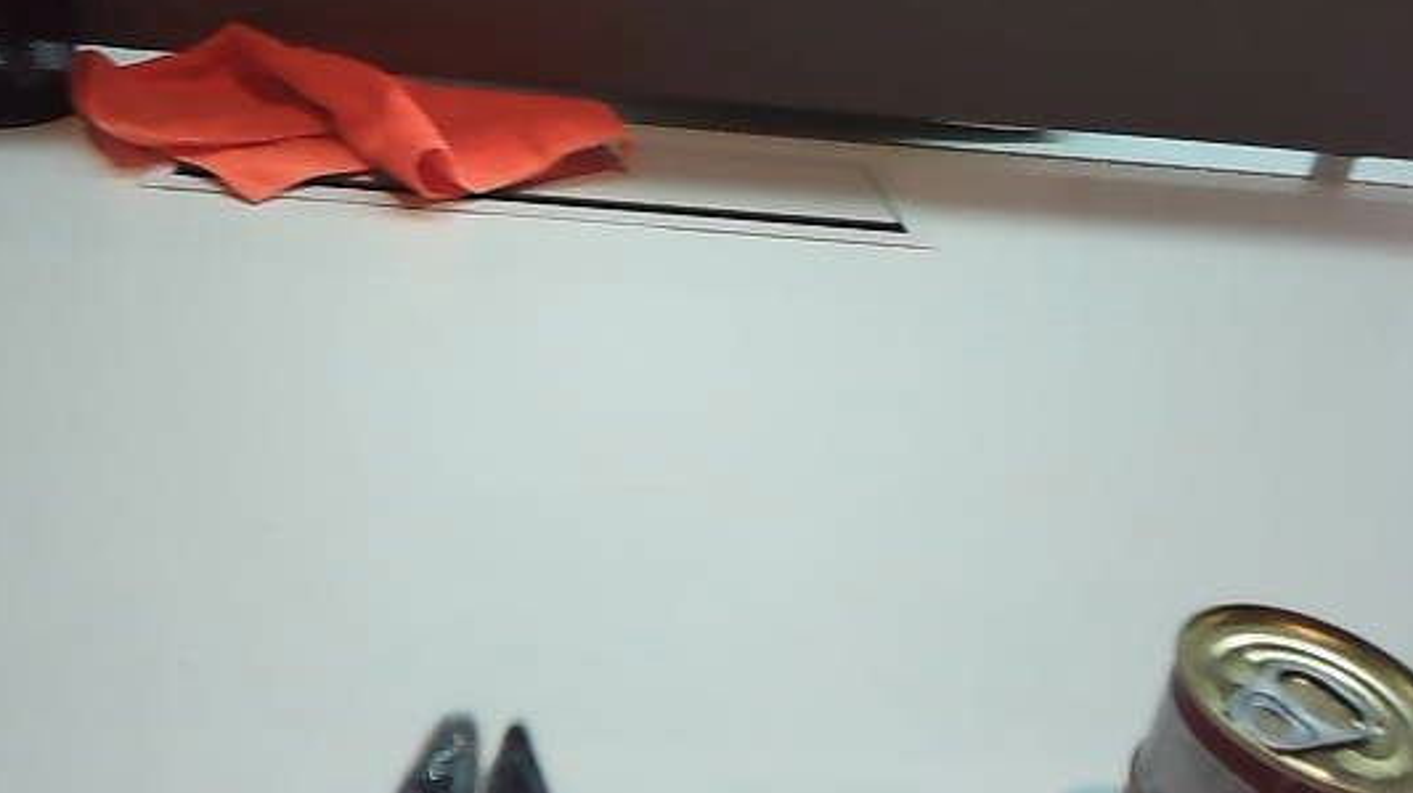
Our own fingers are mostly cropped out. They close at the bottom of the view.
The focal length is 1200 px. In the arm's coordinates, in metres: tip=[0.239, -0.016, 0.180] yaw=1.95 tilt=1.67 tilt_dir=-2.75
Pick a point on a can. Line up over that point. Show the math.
Can: at (1284, 754)
Where the gripper would land: below the image
Gap right in the image ~ 0.149 m
Gap up in the image ~ 0.109 m
Image right, in the arm's axes = (cos(yaw), sin(yaw)) = (cos(1.95), sin(1.95)) = (-0.370, 0.929)
Image up, in the arm's axes = (-sin(yaw), cos(yaw)) = (-0.929, -0.370)
Move = gap right * image right + gap up * image up = 0.149 * (-0.370, 0.929) + 0.109 * (-0.929, -0.370) = (-0.156, 0.098) m
Goal = tip + move = (0.239, -0.016) + (-0.156, 0.098) = (0.083, 0.082) m
Distance to move = sqrt((-0.156)**2 + 0.098**2) = 0.184 m
Lined up already (within 0.02 m)? 0.184 >= 0.02, so no
